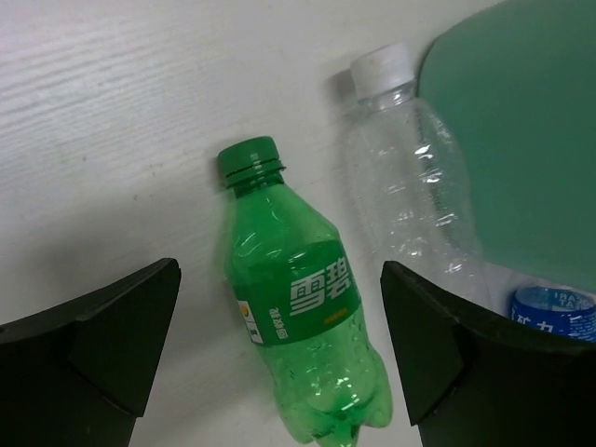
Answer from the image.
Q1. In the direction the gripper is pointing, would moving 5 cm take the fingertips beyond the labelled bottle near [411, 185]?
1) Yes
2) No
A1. 2

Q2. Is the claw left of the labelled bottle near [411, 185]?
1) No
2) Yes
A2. 2

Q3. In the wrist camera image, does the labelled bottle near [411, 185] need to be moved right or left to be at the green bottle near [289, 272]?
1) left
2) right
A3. 1

